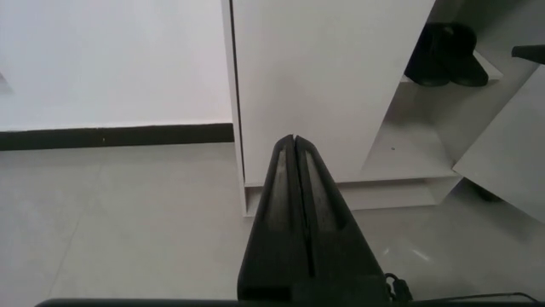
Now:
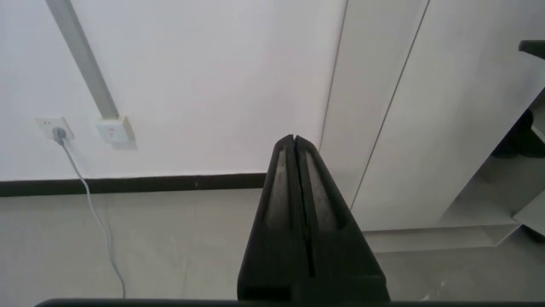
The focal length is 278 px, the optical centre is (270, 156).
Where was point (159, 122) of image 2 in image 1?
[23, 55]
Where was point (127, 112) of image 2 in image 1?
out of view
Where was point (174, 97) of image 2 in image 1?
[29, 19]
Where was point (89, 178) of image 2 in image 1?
out of view
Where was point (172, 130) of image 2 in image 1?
[44, 66]
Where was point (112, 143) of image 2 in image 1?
out of view
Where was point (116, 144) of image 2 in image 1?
out of view
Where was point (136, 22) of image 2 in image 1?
out of view
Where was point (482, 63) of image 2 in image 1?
out of view
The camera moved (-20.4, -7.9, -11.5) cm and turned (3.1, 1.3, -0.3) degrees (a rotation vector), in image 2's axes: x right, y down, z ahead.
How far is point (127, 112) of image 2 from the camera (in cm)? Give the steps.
Match in image 1: out of view, so can't triangulate
Depth: about 56.9 cm
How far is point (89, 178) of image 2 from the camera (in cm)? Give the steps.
Match in image 1: out of view, so can't triangulate
Depth: about 67.8 cm
